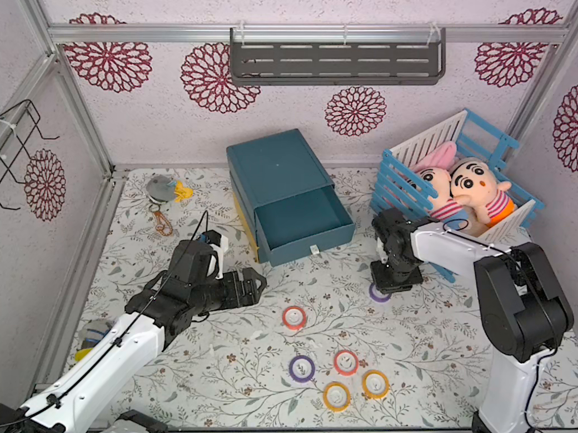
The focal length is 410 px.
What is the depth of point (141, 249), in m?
1.059
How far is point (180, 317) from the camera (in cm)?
60.0
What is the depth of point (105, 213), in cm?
116.2
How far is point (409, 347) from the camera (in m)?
0.897
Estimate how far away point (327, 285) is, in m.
0.993
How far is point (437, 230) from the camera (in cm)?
69.8
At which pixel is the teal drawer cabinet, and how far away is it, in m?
(288, 202), 0.864 m
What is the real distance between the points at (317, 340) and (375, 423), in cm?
19.7
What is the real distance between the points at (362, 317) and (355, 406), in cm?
19.2
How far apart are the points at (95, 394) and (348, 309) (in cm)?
60.5
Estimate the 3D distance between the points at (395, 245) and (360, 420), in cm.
35.3
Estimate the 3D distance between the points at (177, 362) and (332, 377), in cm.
32.7
